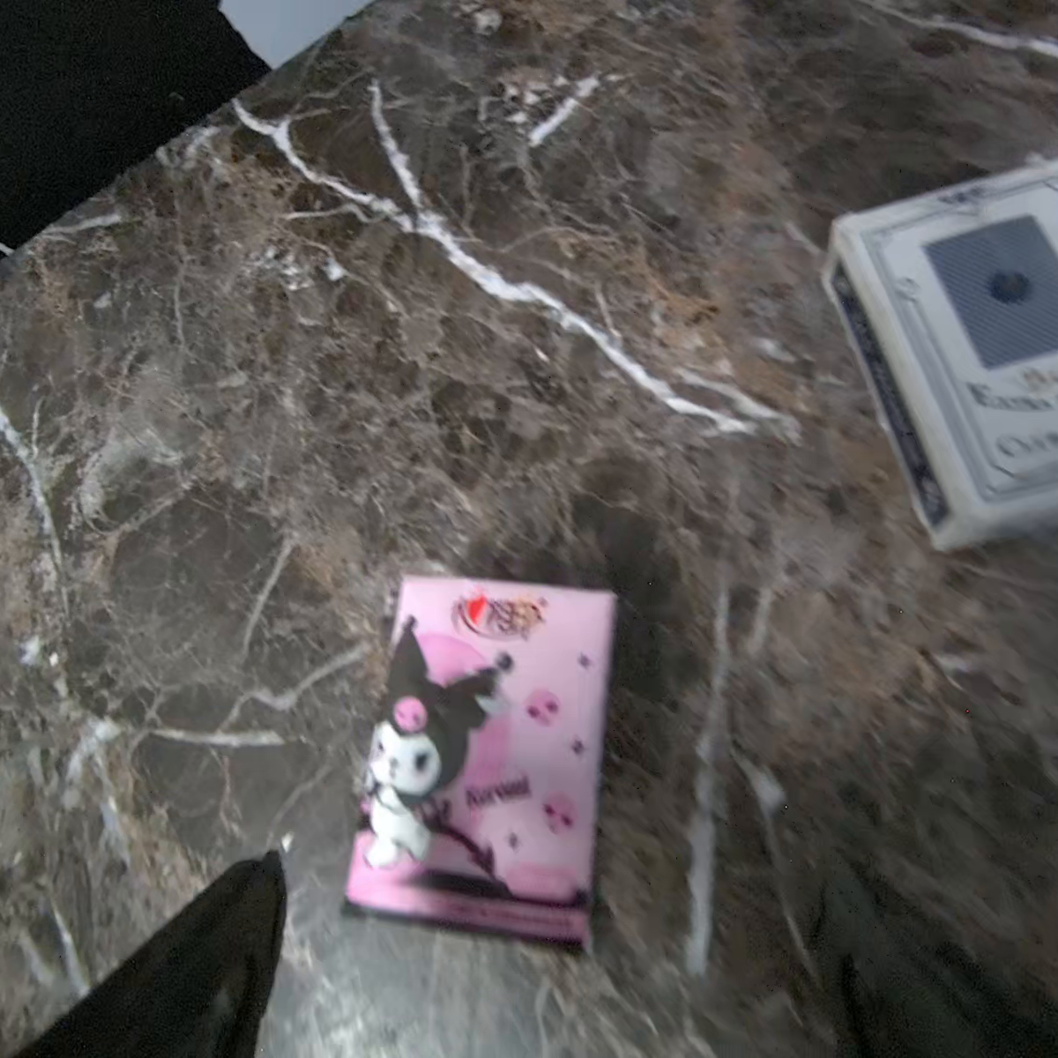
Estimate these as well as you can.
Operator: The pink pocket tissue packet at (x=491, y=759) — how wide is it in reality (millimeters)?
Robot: 52 mm.
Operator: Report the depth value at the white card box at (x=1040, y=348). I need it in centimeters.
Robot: 14.5 cm.
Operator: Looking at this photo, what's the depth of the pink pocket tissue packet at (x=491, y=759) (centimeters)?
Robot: 13.0 cm.
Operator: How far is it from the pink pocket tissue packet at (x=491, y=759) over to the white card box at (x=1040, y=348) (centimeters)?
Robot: 16.0 cm.
